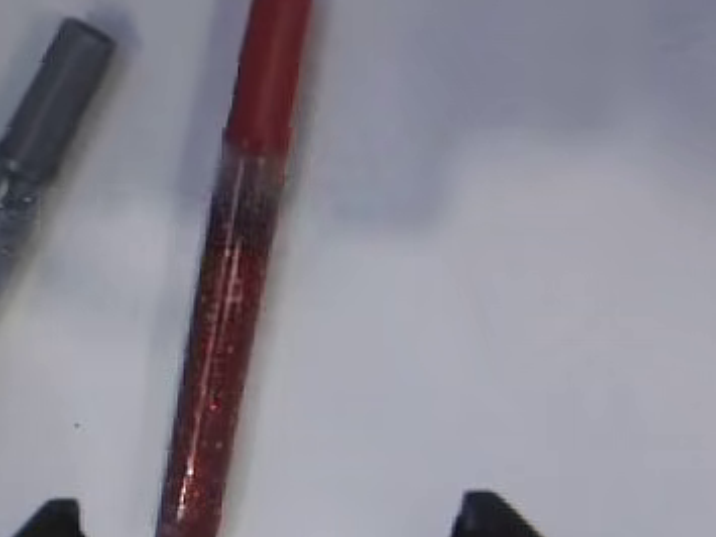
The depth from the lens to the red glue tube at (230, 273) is 21 cm.
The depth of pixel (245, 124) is 20 cm.
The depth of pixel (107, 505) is 23 cm.
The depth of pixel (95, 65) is 20 cm.
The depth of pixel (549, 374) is 22 cm.
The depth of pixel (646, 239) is 21 cm.
